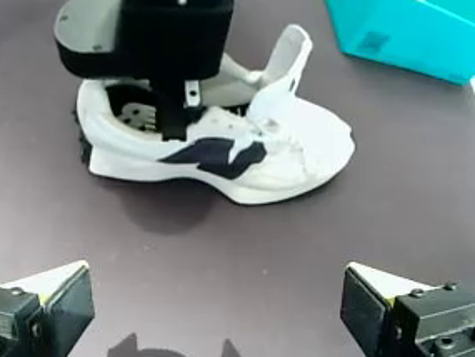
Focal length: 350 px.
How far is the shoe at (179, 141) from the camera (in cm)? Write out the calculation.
Real span ≈ 24.1 cm
Opposite edges: (88, 165), (316, 106)
Span in pixels = sqrt((316 - 88)^2 + (165 - 106)^2) = 236 px
Distance = focal length * real span / span in pixels = 350 * 24.1 / 236 = 35.7 cm
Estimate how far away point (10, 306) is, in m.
0.066
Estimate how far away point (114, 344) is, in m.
0.272
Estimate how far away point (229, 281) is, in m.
0.324
